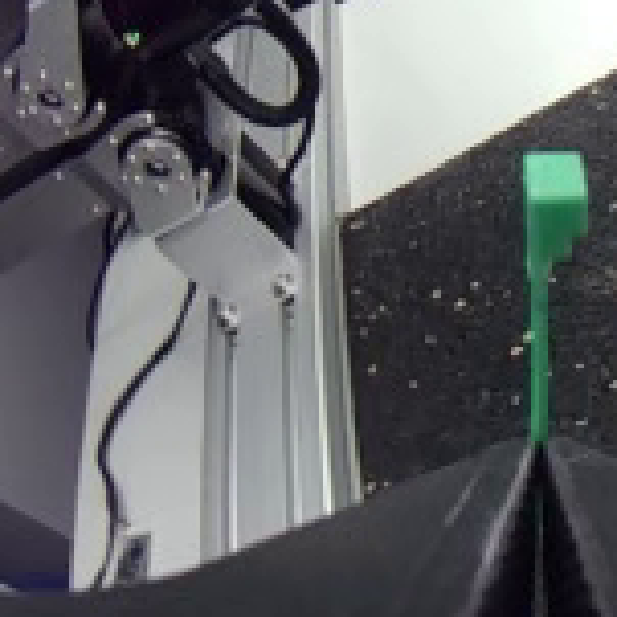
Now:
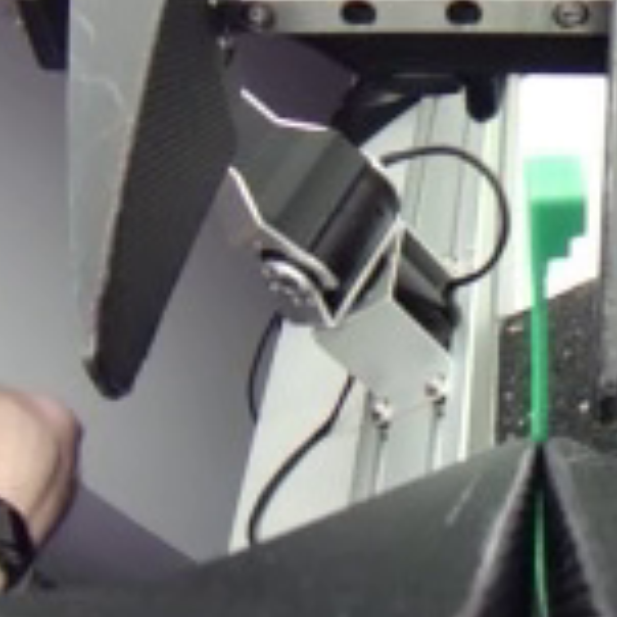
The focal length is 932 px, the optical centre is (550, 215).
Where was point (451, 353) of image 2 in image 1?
[296, 252]
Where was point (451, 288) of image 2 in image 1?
[286, 182]
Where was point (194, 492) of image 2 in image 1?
[24, 446]
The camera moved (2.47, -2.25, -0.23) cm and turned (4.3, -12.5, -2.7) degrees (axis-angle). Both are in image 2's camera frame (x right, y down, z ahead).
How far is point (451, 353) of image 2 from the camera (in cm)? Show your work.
In image 1: (296, 252)
Lens distortion: too large to triangulate
Estimated depth ≈ 51.4 cm
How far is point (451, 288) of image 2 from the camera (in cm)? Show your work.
In image 1: (286, 182)
Lens distortion: too large to triangulate
Estimated depth ≈ 53.8 cm
